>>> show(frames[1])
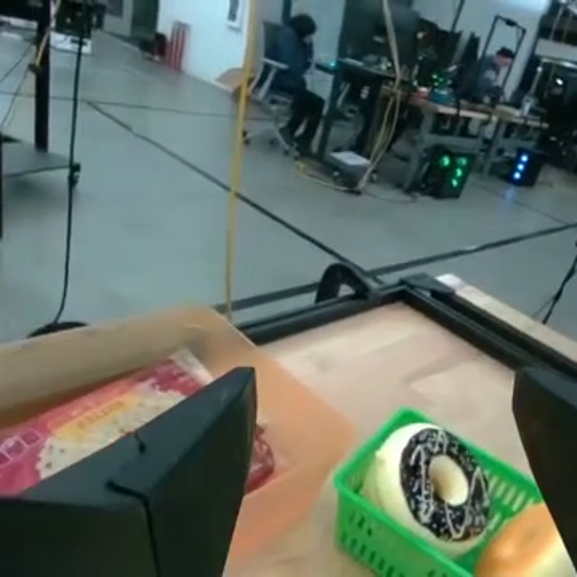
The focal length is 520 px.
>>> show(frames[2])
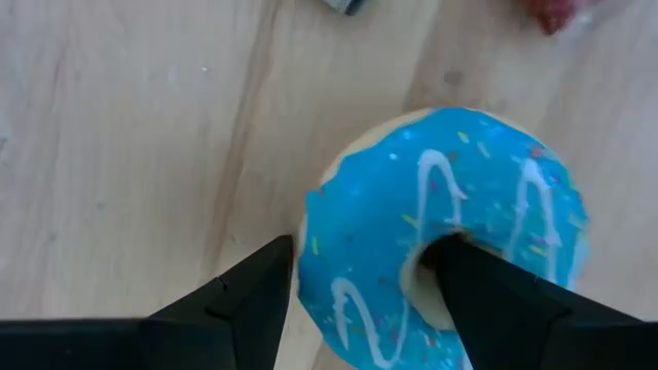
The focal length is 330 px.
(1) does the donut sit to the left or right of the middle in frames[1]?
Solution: right
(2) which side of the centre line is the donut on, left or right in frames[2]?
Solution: right
